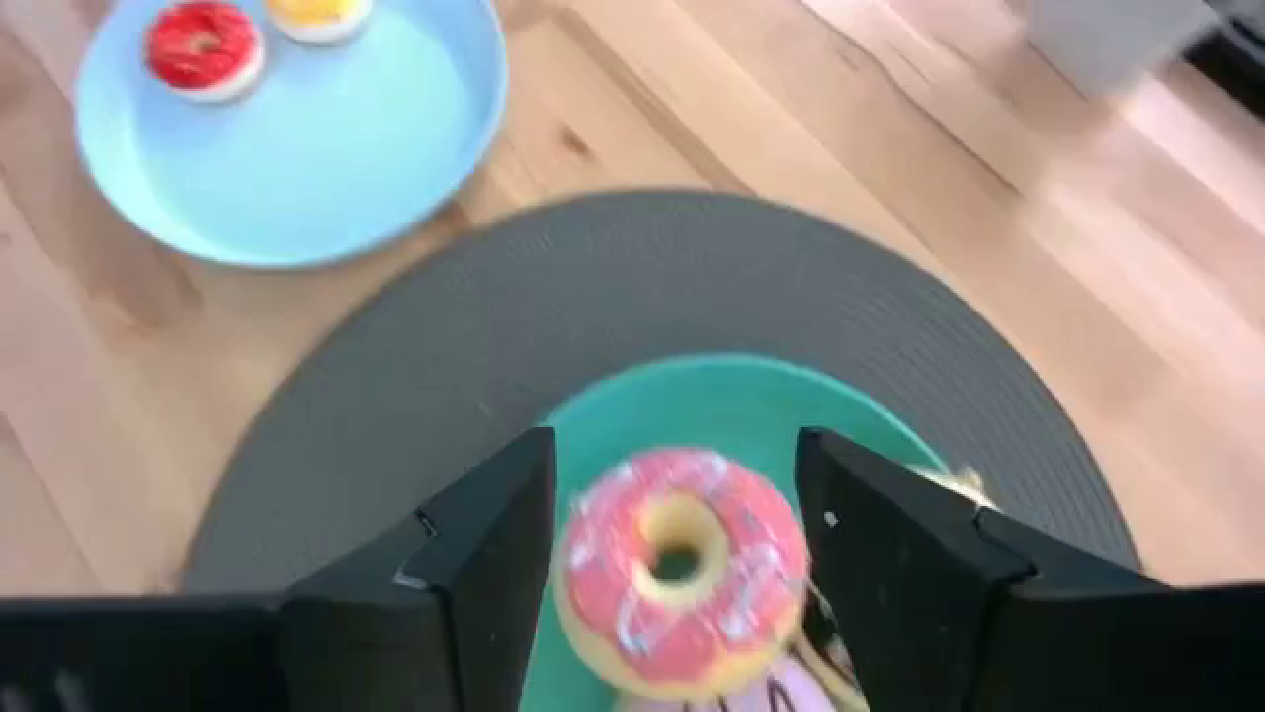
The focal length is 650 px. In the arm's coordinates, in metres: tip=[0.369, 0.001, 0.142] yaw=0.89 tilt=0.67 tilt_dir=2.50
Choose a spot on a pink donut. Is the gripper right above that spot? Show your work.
Pink donut: pixel (680, 560)
Going straight down, the gripper lands at: (670, 510)
Error right in the image ≈ 0.003 m
Error up in the image ≈ -0.017 m
Image right, in the arm's axes = (cos(yaw), sin(yaw)) = (cos(0.89), sin(0.89)) = (0.629, 0.777)
Image up, in the arm's axes = (-sin(yaw), cos(yaw)) = (-0.777, 0.629)
Move = error right * image right + error up * image up = 0.003 * (0.629, 0.777) + (-0.017) * (-0.777, 0.629) = (0.015, -0.008) m
Goal = tip + move = (0.369, 0.001) + (0.015, -0.008) = (0.384, -0.007) m
Length of the move = sqrt(0.015^2 + (-0.008)^2) = 0.017 m
Lined up (within 0.02 m)? 0.017 < 0.02, so yes
